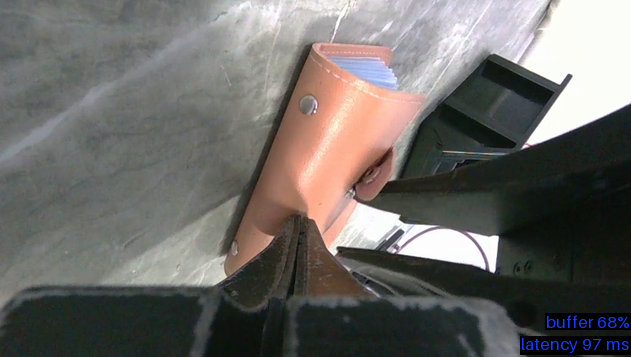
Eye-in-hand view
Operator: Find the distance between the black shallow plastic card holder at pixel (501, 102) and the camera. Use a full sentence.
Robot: The black shallow plastic card holder at pixel (501, 102) is at a depth of 34.5 centimeters.
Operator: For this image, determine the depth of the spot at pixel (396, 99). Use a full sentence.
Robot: Looking through the camera, the spot at pixel (396, 99) is about 14.2 centimeters away.
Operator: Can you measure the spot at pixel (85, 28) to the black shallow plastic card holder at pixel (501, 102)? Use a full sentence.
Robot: The actual distance between the spot at pixel (85, 28) and the black shallow plastic card holder at pixel (501, 102) is close to 35.5 centimeters.
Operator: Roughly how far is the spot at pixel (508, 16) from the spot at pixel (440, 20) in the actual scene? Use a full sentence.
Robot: Measured point to point, the spot at pixel (508, 16) and the spot at pixel (440, 20) are 18.4 centimeters apart.
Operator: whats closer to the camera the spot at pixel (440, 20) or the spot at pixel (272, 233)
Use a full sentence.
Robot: In this photo, of the spot at pixel (440, 20) and the spot at pixel (272, 233), the one closer to the camera is the spot at pixel (272, 233).
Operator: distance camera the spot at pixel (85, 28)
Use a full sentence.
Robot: The estimated depth of the spot at pixel (85, 28) from the camera is 6.9 centimeters.
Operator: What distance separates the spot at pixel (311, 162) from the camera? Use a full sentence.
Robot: The depth of the spot at pixel (311, 162) is 13.9 centimeters.
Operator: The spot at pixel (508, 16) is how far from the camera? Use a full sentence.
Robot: The distance between the camera and the spot at pixel (508, 16) comes out to 34.6 centimeters.
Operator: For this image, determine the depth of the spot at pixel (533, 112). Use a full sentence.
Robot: The distance between the camera and the spot at pixel (533, 112) comes out to 33.9 centimeters.
